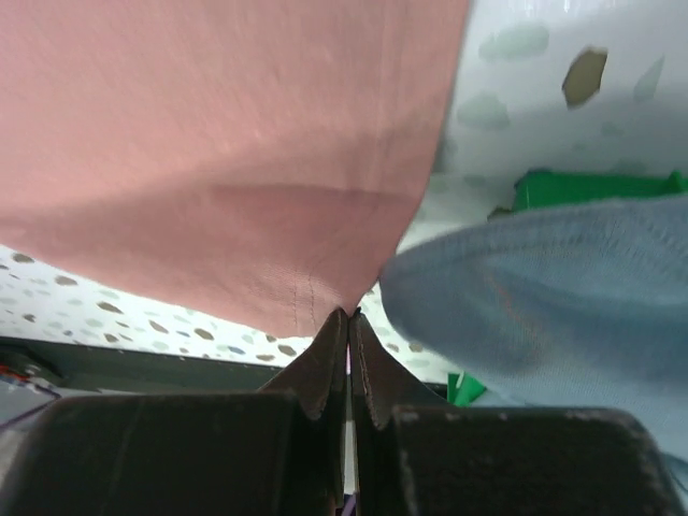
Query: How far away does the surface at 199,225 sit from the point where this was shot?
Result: 8.9 inches
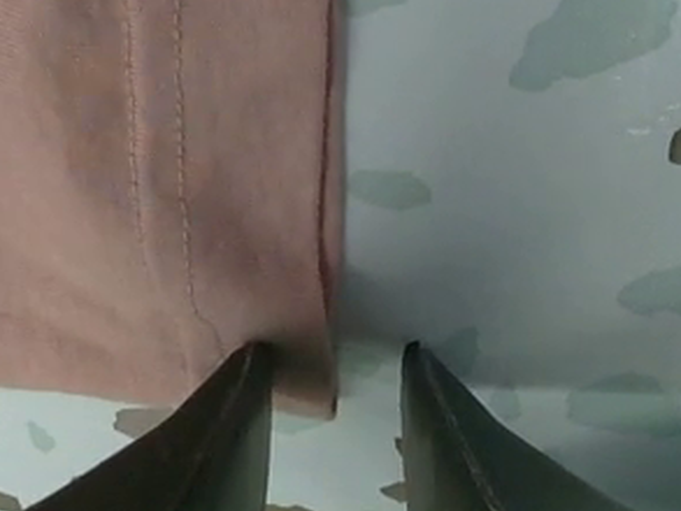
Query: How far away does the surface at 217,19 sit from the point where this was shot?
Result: 4.6 inches
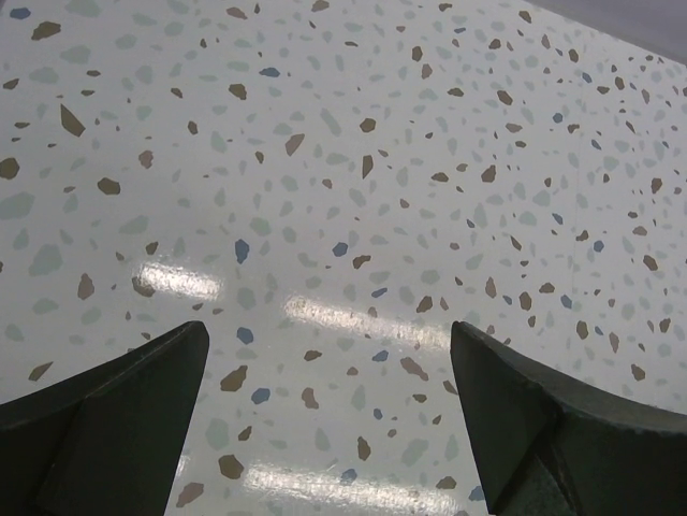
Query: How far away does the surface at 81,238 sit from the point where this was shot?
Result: 13.3 inches
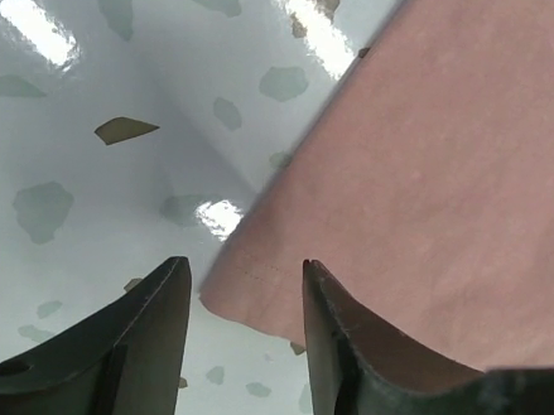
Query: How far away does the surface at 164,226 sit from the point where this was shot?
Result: 6.6 inches
